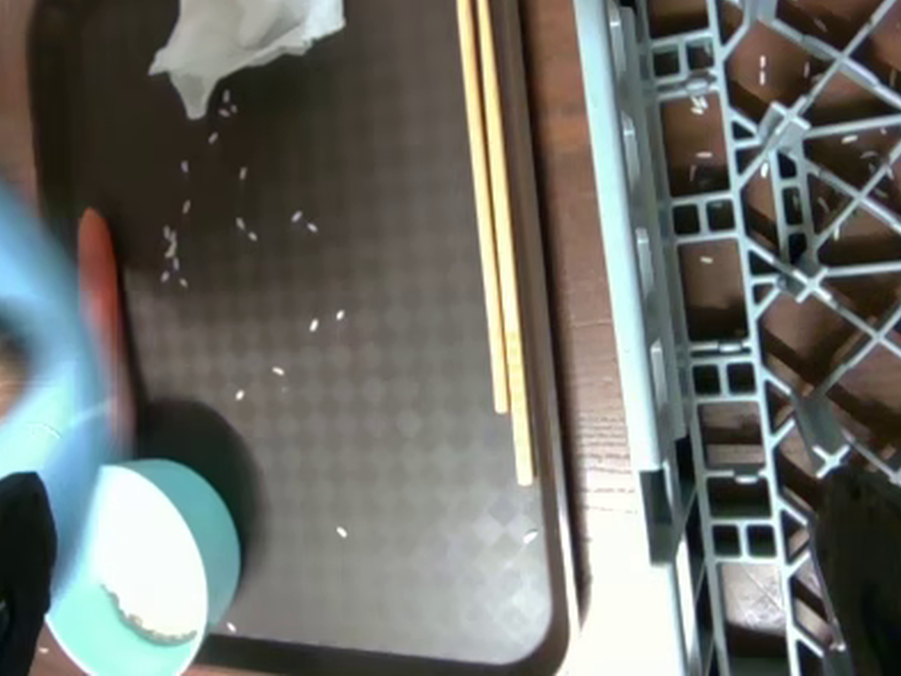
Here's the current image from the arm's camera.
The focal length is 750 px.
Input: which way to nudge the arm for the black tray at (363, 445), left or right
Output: left
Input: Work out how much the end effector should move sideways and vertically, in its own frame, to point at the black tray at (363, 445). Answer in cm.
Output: 4.1 left, 17.4 down
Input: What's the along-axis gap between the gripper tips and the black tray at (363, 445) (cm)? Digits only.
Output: 23.5
